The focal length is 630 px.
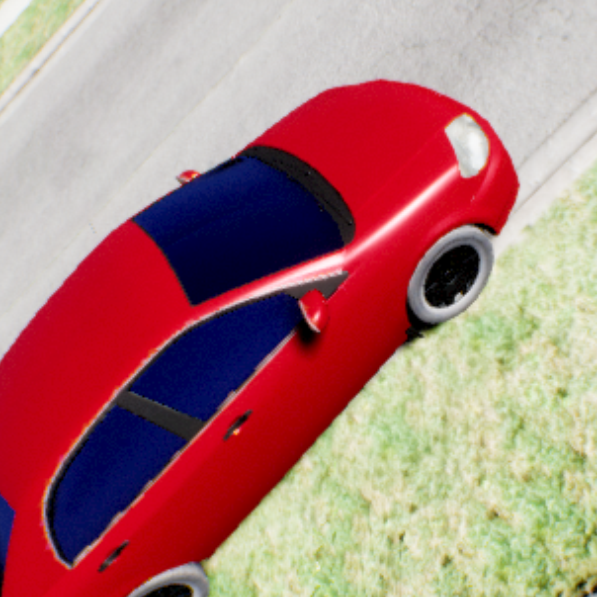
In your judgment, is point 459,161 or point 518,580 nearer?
point 518,580

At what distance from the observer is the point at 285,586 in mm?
4296

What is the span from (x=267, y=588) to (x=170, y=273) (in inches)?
89.1

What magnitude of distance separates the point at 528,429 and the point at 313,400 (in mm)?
1352

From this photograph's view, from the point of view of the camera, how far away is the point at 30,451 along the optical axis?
3890mm

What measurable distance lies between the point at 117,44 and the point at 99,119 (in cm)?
145

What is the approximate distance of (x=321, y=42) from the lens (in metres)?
6.78

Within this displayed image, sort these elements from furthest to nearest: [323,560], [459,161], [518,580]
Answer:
[323,560] > [459,161] > [518,580]

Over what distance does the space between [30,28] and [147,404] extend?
401 inches

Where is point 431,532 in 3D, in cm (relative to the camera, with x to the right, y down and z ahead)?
(84, 146, 384)

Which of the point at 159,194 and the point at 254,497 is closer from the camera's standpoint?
the point at 254,497

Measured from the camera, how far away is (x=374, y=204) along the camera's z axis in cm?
383

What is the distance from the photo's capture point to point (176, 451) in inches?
152

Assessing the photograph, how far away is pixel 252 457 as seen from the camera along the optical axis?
4.02 m

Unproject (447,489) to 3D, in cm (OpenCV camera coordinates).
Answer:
(96, 121, 389)

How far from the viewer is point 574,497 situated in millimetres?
3430

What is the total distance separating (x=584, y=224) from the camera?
13.3 ft

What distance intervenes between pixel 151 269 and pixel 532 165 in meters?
2.86

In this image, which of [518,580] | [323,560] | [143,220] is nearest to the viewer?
[518,580]

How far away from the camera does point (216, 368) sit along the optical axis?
148 inches

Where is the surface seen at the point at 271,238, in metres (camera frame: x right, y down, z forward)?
(-0.14, -0.37, 3.93)

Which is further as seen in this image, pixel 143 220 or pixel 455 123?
pixel 143 220

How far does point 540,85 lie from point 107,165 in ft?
18.0
